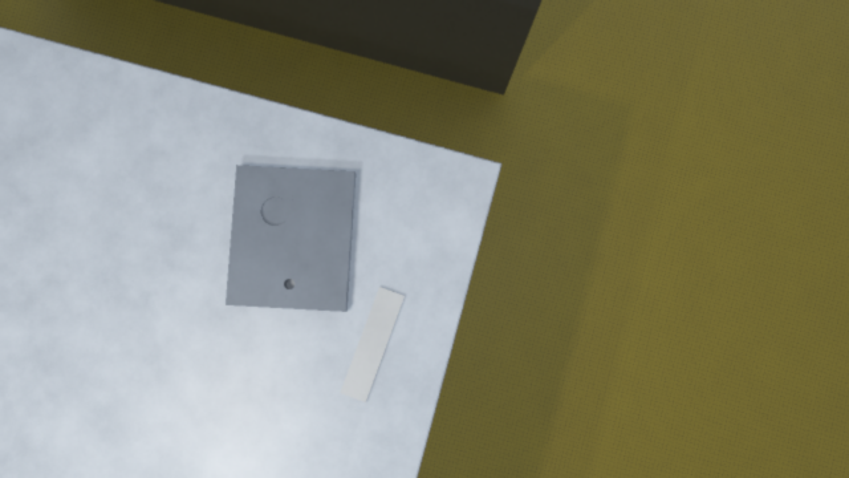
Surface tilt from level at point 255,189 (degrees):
0
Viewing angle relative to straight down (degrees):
5
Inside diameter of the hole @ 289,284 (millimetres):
14
